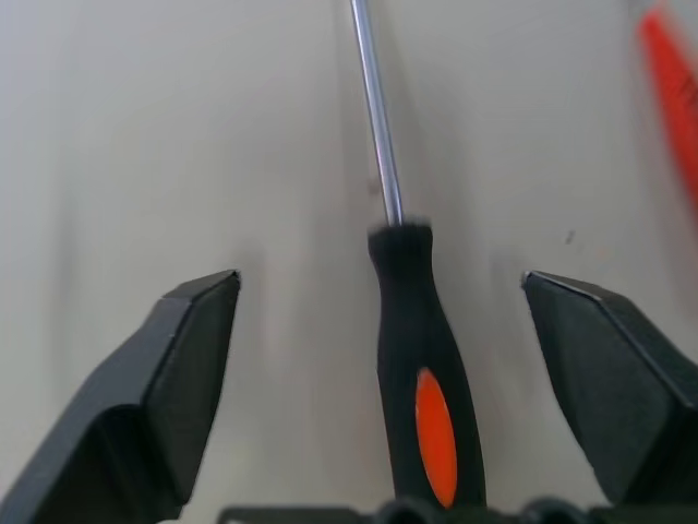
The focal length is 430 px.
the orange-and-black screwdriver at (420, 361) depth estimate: 0.102 m
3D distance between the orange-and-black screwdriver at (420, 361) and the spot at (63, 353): 0.095 m
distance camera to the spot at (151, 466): 0.064 m
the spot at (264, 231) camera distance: 0.124 m
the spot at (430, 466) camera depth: 0.096 m
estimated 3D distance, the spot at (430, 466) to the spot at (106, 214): 0.109 m
